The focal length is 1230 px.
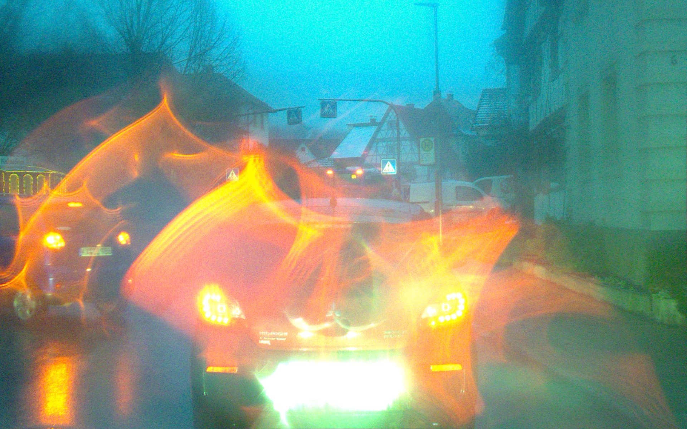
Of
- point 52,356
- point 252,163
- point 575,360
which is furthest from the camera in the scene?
point 252,163

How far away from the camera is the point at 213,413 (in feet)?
20.8

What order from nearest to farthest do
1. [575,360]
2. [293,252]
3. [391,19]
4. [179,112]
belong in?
[391,19] → [293,252] → [575,360] → [179,112]

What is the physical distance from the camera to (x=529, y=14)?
30202 mm

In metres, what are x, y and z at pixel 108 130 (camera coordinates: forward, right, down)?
(35.85, -6.81, -2.32)

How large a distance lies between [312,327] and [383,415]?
580mm

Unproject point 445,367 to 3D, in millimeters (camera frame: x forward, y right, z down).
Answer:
(6321, 537, 807)

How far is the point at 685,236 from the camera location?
14354 mm

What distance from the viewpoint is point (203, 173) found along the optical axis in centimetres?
7003

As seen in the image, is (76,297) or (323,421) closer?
(323,421)

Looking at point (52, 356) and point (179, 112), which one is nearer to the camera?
point (52, 356)

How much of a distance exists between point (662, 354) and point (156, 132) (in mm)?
36467

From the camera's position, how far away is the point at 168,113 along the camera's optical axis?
44.6 metres

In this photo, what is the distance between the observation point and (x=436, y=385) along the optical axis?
634cm

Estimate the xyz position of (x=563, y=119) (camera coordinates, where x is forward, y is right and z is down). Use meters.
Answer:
(26.02, 4.72, -1.92)

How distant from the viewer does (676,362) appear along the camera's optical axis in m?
10.4

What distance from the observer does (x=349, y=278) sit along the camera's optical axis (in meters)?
6.41

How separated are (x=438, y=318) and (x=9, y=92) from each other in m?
25.3

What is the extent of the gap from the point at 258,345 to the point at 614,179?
1238 centimetres

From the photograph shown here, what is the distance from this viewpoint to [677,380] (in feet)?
31.2

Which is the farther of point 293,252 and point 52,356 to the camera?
point 52,356

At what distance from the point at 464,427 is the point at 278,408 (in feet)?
3.15

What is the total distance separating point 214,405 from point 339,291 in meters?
0.87
